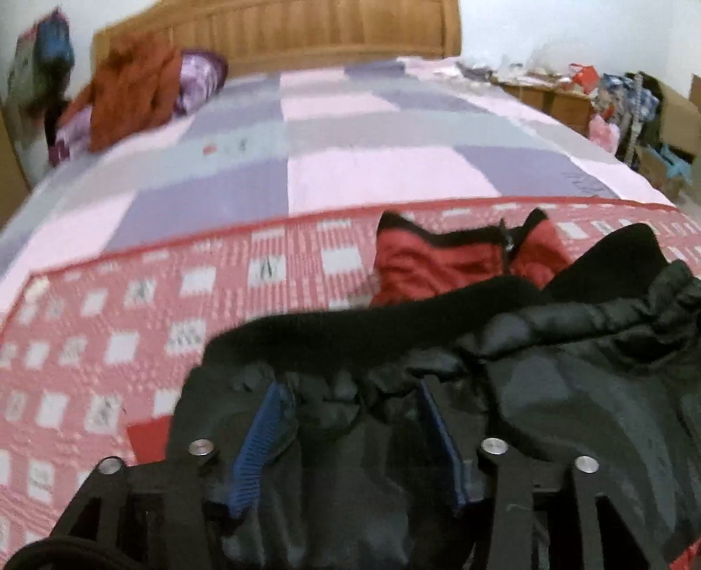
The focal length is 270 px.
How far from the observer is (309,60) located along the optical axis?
4.118 ft

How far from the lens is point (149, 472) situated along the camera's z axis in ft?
0.17

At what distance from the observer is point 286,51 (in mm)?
1193

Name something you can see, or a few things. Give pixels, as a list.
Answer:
- red checked cloth (132, 333)
- wooden headboard (306, 30)
- zip (506, 247)

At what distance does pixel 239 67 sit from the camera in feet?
3.92

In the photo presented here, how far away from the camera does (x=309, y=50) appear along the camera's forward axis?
1212 millimetres

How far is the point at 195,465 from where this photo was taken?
59 mm

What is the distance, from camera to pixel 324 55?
1.25 meters
